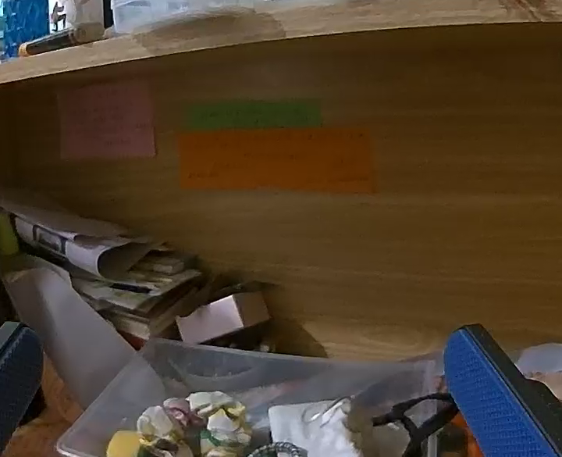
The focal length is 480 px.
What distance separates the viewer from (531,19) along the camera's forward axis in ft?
0.574

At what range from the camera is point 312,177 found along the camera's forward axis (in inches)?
18.41

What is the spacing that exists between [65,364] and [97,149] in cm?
26.1

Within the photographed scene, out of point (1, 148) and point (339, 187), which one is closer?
point (339, 187)

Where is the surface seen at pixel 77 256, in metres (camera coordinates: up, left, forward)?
(-0.029, 0.194, 0.434)

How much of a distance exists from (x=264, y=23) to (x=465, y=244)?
1.000 feet

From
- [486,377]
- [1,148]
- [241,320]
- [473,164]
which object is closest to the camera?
[486,377]

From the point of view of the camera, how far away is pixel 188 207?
1.736 feet

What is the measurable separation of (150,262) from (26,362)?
43.5cm

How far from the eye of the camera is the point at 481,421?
0.280 feet

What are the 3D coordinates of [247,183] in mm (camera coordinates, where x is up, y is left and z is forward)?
(46, 34, 495)

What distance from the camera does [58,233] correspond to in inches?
17.14

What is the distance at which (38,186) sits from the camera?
0.601 meters

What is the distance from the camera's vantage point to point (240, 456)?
0.333 metres

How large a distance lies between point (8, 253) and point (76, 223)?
0.266 feet

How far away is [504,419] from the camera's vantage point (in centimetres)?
7.8

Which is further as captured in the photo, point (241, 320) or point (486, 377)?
point (241, 320)

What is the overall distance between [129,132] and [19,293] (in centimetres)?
22.1

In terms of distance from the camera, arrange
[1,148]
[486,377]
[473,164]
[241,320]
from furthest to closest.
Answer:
1. [1,148]
2. [241,320]
3. [473,164]
4. [486,377]

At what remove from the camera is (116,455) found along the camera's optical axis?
304mm

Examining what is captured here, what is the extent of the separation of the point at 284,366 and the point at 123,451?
16.2cm

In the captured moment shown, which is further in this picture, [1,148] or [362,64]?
[1,148]

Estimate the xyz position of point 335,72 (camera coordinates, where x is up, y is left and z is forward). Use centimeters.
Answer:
(14.3, -5.1, 42.7)
